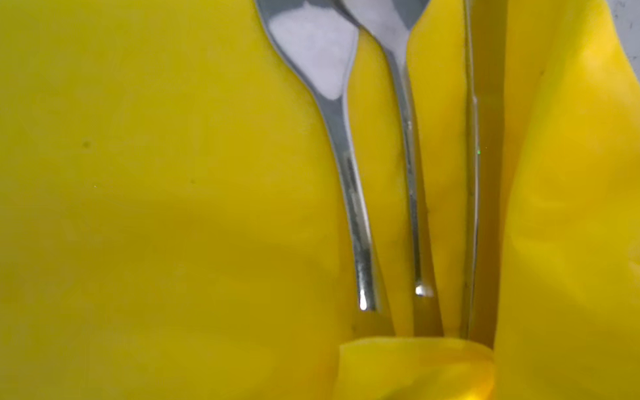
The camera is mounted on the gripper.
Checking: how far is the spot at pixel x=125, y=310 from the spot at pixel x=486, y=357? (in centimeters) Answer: approx. 8 centimeters
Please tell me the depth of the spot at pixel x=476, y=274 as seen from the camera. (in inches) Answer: approx. 5 inches
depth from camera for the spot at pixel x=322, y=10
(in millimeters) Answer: approx. 96 millimeters
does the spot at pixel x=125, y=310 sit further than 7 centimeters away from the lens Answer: yes
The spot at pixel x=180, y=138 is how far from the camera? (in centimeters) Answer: approx. 9 centimeters
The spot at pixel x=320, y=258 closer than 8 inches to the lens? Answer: yes
